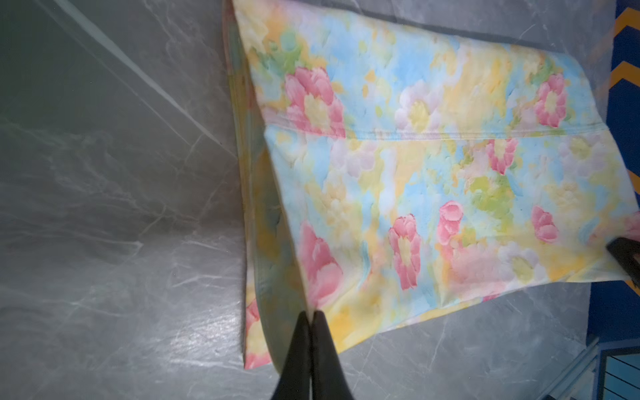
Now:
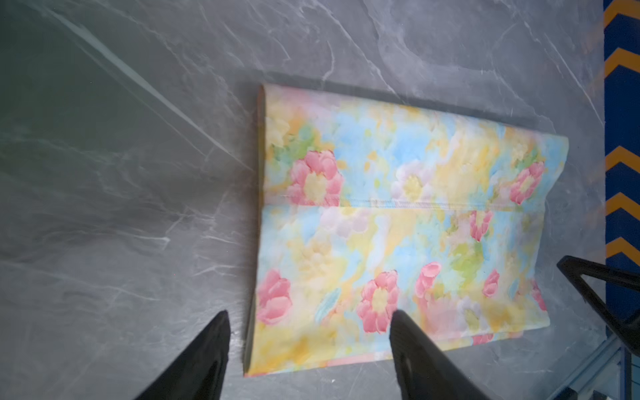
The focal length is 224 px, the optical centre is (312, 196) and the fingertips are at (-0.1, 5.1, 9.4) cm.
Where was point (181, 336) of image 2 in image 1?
[154, 358]
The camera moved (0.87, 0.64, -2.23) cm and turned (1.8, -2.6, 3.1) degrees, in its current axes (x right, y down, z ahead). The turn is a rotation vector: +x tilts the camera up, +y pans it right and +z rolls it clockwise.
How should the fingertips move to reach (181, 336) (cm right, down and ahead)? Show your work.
Match in image 1: (154, 358)
Lens distortion: small
Without the rotation = (154, 358) rotated by (-1.8, 2.6, -3.1) degrees = (174, 372)
Parallax in y = 372 - 336 = 36 px
Pixels from centre = 372 - 196 = 176 px
Depth = (focal length × move down - pixels from centre × move ahead) / parallax = (224 × 0.64 - 176 × (-2.23)) / 36 = (143.36 - (-392.48)) / 36 = 535.84 / 36 = 14.9 cm
Right of the camera ≈ -8.7 cm
Down from the camera ≈ 8.7 cm
From the fingertips = (right, down, depth) - fingertips = (-8.7, 8.7, 14.9) - (-0.1, 5.1, 9.4) = (-8.6, 3.6, 5.5) cm
Would the fingertips close on that exact spot? no
